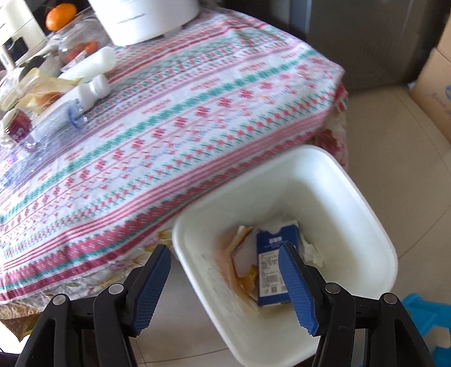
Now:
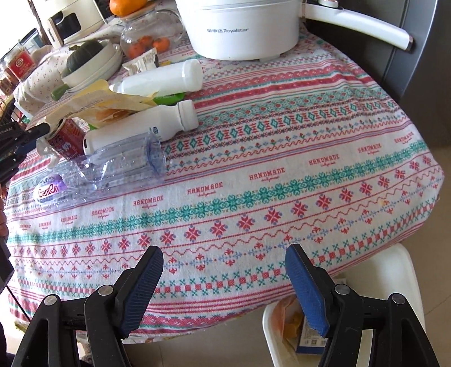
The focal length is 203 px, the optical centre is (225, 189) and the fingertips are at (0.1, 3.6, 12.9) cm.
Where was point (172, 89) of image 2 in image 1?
[92, 73]
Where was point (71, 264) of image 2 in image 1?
[23, 225]
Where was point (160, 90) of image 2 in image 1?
[84, 76]
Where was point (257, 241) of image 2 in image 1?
[146, 154]
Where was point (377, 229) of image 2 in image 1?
[258, 118]
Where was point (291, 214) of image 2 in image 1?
[174, 127]
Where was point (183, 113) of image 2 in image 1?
[96, 84]
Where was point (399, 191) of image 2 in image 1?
[281, 86]
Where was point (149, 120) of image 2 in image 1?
[73, 95]
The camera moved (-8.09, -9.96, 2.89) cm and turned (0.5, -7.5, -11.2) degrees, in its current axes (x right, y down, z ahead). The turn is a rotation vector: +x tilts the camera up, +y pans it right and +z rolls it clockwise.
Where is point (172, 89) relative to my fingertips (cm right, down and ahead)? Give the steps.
Match in image 1: (92, 73)
Lens distortion: too large to triangulate
Estimated depth ≈ 26.6 cm
Right of the camera ≈ -7.9 cm
Down from the camera ≈ -14.7 cm
Offset = (right, down, depth) - fingertips = (-7.9, -14.7, 26.6) - (0.1, 3.6, 12.9) = (-8.0, -18.3, 13.7) cm
Between the fingers? no
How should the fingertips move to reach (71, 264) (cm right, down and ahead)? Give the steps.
Match in image 1: (23, 225)
Lens distortion: too large to triangulate
Estimated depth ≈ 20.0 cm
Right of the camera ≈ -20.7 cm
Down from the camera ≈ 10.0 cm
Offset = (right, down, depth) - fingertips = (-20.7, 10.0, 20.0) - (0.1, 3.6, 12.9) = (-20.8, 6.4, 7.1) cm
Between the fingers? no
